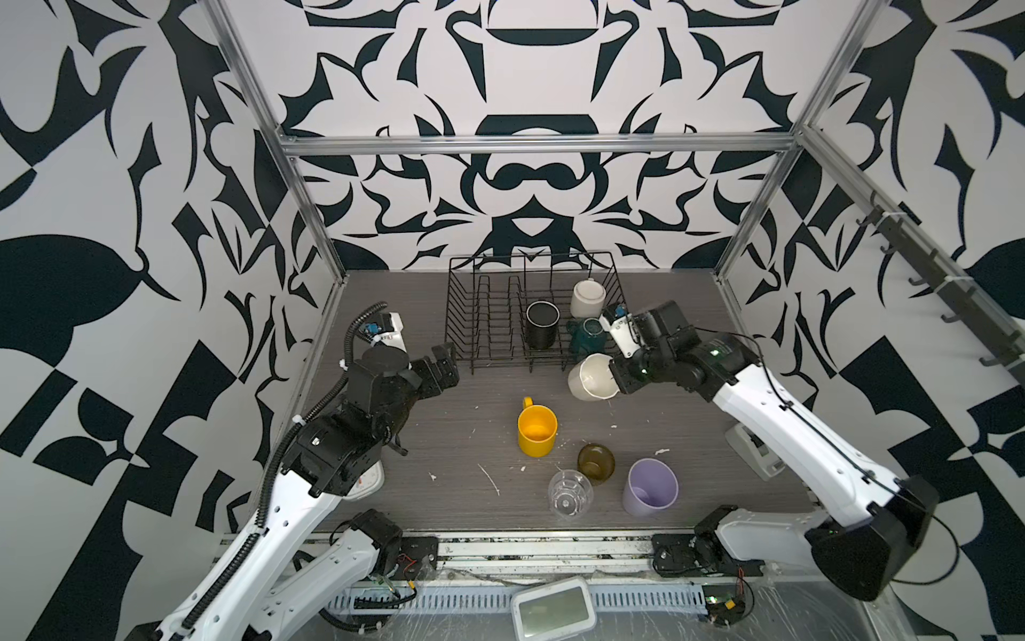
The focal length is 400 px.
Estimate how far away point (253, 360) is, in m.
0.89
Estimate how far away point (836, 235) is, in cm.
84.4
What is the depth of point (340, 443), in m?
0.46
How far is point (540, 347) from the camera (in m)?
1.03
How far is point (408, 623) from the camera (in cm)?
69.4
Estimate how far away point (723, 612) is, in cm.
71.5
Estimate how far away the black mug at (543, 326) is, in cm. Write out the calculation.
Edge pixels: (543, 302), (543, 349)
Real size ≈ 12.1 cm
Size in pixels = 349 - 302 = 47 px
Distance from the camera = focal length × real size / size in pixels = 400 × 12.1 / 47 = 103.0 cm
